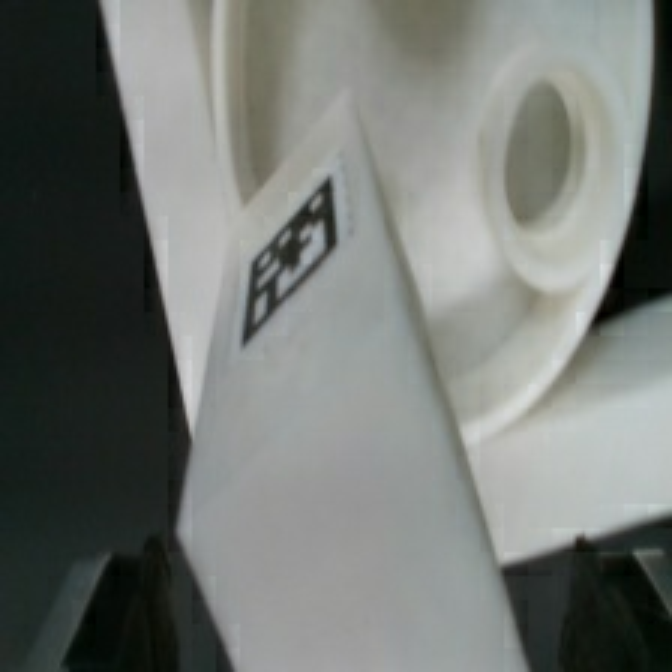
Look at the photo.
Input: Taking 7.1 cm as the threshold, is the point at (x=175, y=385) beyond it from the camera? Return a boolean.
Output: true
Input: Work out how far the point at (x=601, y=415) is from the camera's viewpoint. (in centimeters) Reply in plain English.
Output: About 11.7 cm from the camera.
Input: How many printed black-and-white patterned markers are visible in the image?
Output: There is one printed marker visible.
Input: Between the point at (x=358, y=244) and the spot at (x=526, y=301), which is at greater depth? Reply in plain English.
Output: The spot at (x=526, y=301) is deeper.
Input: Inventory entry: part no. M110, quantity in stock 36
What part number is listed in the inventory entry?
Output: M110
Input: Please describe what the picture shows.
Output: The picture shows a close view of an angular white piece bearing a black-and-white patterned marker, in front of a round white part with a raised rim and a circular opening, with other white surfaces and a dark background.
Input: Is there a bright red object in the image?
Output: No, there is no bright red object in the image.
